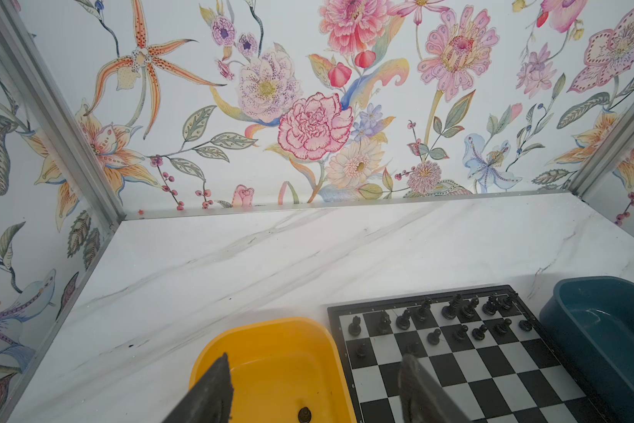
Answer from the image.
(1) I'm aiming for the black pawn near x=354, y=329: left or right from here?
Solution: right
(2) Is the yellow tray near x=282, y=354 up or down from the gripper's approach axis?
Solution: down
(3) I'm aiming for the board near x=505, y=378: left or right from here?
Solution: right
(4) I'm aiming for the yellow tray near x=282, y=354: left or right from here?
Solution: left
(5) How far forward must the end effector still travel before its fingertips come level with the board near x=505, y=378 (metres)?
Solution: ~0.150 metres
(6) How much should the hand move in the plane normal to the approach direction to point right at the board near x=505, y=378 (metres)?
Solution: 0.247 metres right; 0.228 metres down
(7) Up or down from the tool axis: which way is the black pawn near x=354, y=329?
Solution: down
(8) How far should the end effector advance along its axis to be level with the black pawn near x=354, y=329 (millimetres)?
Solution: ~201 millimetres
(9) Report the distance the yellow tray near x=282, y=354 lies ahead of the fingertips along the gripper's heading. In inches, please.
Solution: ~7.1 inches
